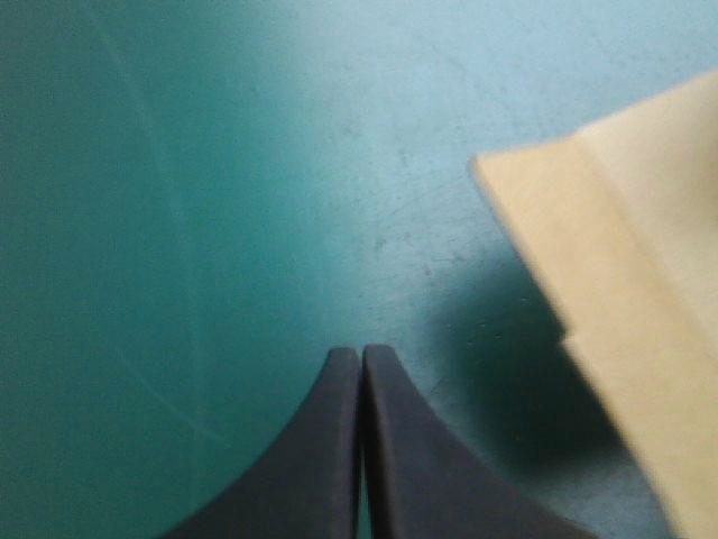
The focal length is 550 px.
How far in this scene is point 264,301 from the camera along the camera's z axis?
34.6 cm

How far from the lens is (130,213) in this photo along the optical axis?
0.366 m

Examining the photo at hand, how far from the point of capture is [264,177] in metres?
0.369

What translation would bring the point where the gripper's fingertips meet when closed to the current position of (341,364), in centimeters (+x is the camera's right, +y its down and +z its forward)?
(-0.4, -0.8, -1.4)

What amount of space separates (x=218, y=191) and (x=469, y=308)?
0.179 m

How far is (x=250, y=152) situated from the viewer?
375 mm

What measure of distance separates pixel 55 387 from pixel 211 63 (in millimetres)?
236

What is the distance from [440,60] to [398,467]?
356 millimetres

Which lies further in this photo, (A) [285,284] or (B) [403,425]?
(A) [285,284]

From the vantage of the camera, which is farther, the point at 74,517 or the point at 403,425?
the point at 74,517

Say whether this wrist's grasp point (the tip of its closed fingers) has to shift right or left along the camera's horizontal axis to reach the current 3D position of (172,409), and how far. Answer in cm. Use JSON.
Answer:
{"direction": "left", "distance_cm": 10.9}

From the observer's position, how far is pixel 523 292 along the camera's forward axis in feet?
1.115

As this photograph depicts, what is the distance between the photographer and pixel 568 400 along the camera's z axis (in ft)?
1.053

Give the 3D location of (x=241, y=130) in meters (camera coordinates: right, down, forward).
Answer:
(-0.077, -0.076, 0.380)

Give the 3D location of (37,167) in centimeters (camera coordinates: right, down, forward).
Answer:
(-21.4, -5.0, 37.8)

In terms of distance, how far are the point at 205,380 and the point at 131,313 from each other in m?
0.064

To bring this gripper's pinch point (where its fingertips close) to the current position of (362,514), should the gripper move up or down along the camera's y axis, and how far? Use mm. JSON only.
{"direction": "down", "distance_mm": 117}

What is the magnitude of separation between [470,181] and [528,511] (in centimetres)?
31.3

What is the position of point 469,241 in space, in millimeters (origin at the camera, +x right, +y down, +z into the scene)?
(73, 0, 350)

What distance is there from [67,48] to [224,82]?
0.391 feet

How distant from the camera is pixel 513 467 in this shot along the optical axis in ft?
1.025

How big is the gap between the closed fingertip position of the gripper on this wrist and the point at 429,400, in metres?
0.218

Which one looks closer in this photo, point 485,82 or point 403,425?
point 403,425

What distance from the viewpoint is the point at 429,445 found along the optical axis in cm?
7.9

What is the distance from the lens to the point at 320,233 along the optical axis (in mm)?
357
